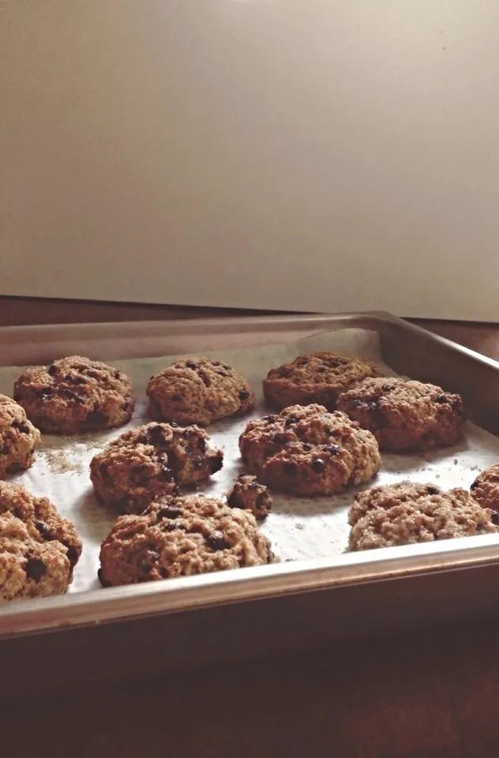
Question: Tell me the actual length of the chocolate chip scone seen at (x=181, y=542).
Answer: 2.8 inches

